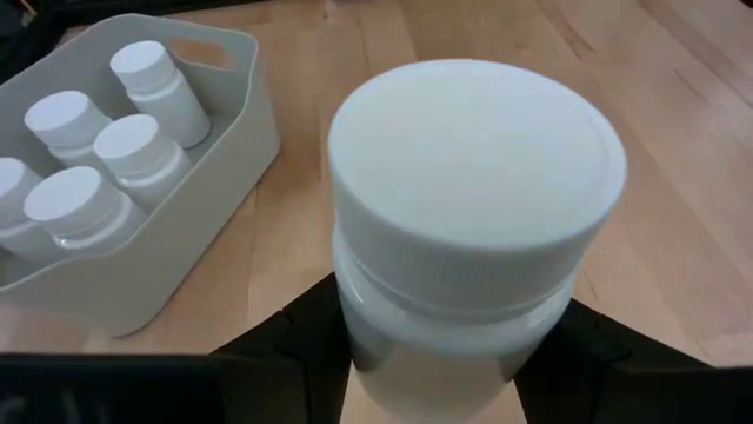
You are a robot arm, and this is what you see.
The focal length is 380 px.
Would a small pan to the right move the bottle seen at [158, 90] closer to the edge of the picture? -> yes
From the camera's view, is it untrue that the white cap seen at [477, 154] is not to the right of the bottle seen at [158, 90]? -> yes
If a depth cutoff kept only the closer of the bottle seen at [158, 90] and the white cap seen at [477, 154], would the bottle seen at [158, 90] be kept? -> no
